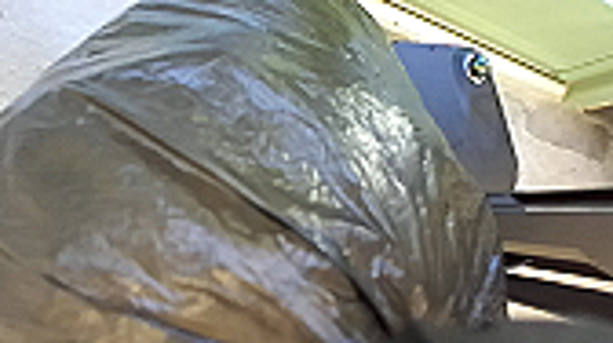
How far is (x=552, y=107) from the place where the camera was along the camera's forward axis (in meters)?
1.10

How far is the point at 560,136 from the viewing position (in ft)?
3.63

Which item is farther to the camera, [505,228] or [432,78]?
[432,78]

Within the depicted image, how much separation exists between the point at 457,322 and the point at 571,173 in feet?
4.24

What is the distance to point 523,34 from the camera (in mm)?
974

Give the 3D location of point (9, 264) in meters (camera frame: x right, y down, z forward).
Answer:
(-0.082, 0.026, 0.091)

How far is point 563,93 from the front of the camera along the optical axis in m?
1.13

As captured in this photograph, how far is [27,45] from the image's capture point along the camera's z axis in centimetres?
61.8

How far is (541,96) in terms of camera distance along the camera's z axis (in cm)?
108.4

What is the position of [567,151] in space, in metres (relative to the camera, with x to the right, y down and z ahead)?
(0.880, -0.069, 1.114)

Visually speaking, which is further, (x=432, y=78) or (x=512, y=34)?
(x=512, y=34)

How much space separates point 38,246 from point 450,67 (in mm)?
631

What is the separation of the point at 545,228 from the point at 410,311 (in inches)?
5.98

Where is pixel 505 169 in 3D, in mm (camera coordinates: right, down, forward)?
(350, -4, 582)

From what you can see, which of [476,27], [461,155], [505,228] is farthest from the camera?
[476,27]

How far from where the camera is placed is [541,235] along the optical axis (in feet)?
0.71

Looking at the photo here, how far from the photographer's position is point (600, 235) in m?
0.19

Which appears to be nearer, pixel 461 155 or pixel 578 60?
pixel 461 155

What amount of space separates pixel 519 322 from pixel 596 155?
1.50 meters

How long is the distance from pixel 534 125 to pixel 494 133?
0.62 metres

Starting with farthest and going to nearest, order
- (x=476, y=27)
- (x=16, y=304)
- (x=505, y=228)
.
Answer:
(x=476, y=27)
(x=505, y=228)
(x=16, y=304)

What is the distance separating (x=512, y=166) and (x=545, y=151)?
2.066ft

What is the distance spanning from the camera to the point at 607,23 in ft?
2.98
